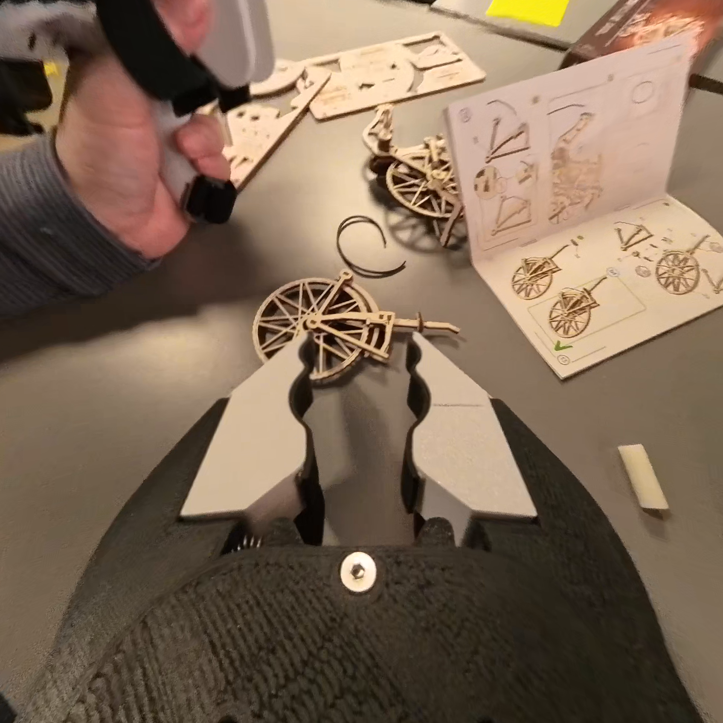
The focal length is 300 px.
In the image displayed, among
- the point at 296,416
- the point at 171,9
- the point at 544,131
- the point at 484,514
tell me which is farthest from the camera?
the point at 544,131

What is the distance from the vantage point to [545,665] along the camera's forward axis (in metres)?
0.04

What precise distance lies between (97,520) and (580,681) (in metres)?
0.18

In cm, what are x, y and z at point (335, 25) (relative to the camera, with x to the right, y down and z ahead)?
(-2.8, -36.0, 32.5)

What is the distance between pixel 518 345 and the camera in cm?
17.3

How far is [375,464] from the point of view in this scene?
0.486 feet

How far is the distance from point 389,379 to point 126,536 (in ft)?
0.41

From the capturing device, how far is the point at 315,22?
0.33m

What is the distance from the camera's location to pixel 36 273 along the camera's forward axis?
6.50 inches

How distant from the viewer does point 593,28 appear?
0.28m

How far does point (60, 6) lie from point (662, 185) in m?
0.34

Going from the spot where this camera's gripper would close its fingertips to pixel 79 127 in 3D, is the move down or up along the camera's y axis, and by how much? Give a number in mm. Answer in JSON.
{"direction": "up", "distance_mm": 91}

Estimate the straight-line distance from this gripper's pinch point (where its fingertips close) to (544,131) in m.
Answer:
0.17

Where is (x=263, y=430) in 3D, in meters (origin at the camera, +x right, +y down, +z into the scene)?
(-0.027, 0.019, 0.082)

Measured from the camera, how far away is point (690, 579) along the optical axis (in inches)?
5.02

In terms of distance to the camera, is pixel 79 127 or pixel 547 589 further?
pixel 79 127

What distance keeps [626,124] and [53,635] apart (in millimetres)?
397

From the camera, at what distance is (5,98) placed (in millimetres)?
147

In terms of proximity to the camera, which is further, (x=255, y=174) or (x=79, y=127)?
(x=255, y=174)

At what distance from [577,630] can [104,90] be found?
0.738 feet

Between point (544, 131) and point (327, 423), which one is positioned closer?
point (327, 423)

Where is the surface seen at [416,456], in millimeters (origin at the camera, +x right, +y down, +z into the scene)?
(13, 23, 75)

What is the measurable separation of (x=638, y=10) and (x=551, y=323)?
0.37 meters

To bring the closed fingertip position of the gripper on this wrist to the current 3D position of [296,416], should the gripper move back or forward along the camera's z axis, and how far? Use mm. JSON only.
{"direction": "back", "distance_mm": 62}

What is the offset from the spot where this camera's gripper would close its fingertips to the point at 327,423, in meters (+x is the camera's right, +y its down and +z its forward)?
(-0.017, 0.045, 0.003)

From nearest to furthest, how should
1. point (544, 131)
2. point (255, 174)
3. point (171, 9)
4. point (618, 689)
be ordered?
point (618, 689) < point (171, 9) < point (544, 131) < point (255, 174)

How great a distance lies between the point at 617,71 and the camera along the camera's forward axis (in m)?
0.18
